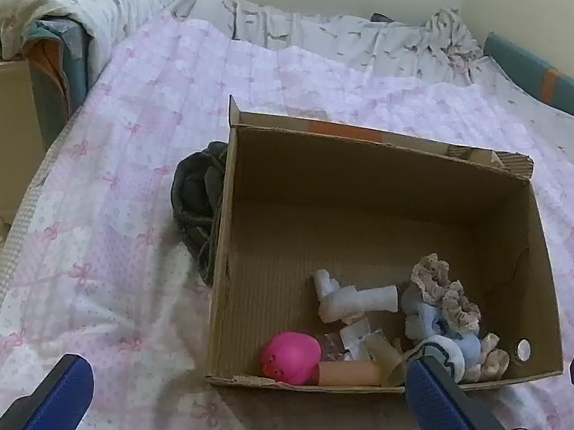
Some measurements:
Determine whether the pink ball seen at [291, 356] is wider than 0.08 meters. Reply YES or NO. NO
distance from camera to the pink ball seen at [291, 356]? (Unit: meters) 0.263 meters, roughly.
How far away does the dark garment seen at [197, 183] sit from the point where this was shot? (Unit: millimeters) Roughly 376 millimeters from the viewpoint.
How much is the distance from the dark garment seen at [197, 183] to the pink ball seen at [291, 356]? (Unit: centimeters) I get 20.1 centimeters.
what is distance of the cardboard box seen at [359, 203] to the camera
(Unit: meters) The cardboard box seen at [359, 203] sits about 0.343 meters away.
